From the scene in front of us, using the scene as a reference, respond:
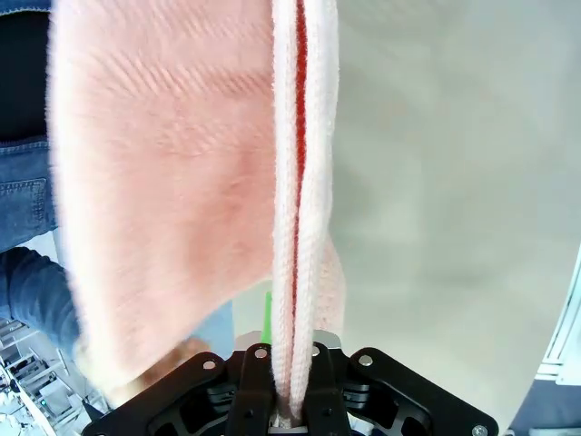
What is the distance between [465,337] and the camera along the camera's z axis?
1.519 ft

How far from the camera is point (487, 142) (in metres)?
0.39

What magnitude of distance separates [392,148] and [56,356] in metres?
4.98

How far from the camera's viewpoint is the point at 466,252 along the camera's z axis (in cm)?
43.8

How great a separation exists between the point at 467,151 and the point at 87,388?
4.58 metres

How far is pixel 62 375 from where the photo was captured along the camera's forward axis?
3620mm

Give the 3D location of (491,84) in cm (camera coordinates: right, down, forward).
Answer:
(27.9, -19.0, 36.7)

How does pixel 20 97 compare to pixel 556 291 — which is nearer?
pixel 20 97

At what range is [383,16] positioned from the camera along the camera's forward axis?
1.320ft

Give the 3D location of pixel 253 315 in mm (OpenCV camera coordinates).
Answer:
(-71, 182, 626)

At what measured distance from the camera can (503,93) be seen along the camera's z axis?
0.36 metres

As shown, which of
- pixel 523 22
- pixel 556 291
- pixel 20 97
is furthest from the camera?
pixel 556 291

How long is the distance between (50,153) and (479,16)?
0.58 metres

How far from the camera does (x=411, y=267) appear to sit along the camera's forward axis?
0.48 m

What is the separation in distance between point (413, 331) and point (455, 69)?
411 millimetres

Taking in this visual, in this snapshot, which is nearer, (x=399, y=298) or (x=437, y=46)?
(x=437, y=46)

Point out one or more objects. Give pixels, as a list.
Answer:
- towel [182, 163]

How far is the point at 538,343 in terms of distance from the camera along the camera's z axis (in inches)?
16.04
